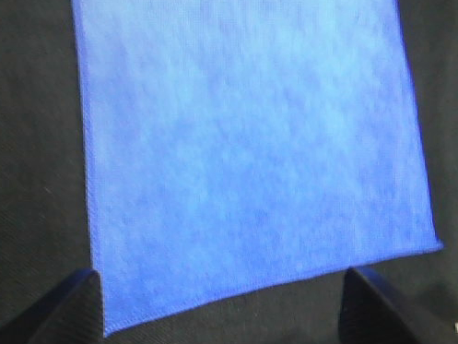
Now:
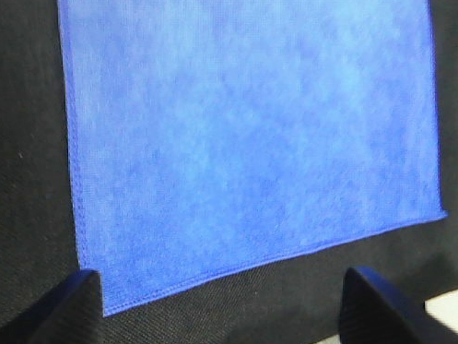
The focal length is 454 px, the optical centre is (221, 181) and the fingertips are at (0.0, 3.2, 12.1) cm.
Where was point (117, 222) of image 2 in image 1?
[127, 246]
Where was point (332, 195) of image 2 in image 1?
[324, 225]
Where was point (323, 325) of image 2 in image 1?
out of view
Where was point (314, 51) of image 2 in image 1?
[300, 100]
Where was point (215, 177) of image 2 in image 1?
[214, 208]
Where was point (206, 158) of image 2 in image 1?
[205, 191]
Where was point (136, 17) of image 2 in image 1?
[143, 77]
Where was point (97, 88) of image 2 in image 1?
[110, 134]
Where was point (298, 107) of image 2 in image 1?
[287, 147]
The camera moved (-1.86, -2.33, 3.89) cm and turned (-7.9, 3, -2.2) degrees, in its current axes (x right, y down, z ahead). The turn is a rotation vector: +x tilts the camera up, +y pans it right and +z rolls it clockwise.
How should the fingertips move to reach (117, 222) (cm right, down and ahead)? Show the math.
In image 1: (127, 246)
Lens distortion: small
Without the rotation = (127, 246) rotated by (7.9, -3, 2.2) degrees = (102, 179)
Shift in y = 179 - 222 = -43 px
Pixels from centre = 179 - 181 = -2 px
Depth = (focal length * move down - pixels from centre * move ahead) / shift = (454 * (-2.33) - (-2) * 3.89) / (-43) = (-1057.82 - (-7.78)) / (-43) = -1050.04 / (-43) = 24.4 cm
Right of the camera = (x - centre x) * depth / focal length = (117 - 221) * 24.4 / 454 = -5.6 cm
Down from the camera = (y - centre y) * depth / focal length = (222 - 181) * 24.4 / 454 = 2.2 cm
Offset = (right, down, depth) - fingertips = (-5.6, 2.2, 24.4) - (0.0, 3.2, 12.1) = (-5.6, -1.0, 12.3) cm
Between the fingers? no
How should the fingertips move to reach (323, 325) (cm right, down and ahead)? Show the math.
In image 1: out of view, so can't triangulate
Depth by eye ~ 34.4 cm
Right of the camera = (x - centre x) * depth / focal length = (323 - 221) * 34.4 / 454 = 7.7 cm
Down from the camera = (y - centre y) * depth / focal length = (325 - 181) * 34.4 / 454 = 10.9 cm
Offset = (right, down, depth) - fingertips = (7.7, 10.9, 34.4) - (0.0, 3.2, 12.1) = (7.7, 7.7, 22.3) cm
Between the fingers? no
